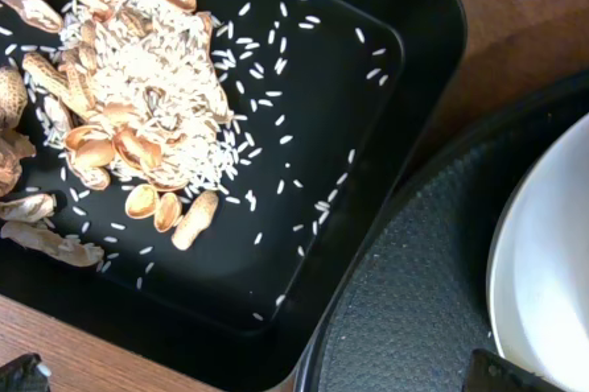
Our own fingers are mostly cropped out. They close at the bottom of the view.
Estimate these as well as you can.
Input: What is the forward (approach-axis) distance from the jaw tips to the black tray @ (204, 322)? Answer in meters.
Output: 0.106 m along the approach axis.
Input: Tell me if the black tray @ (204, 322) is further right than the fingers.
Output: No
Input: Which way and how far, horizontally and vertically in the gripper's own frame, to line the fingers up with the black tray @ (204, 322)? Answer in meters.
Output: It's 0.028 m to the left and 0.071 m down.
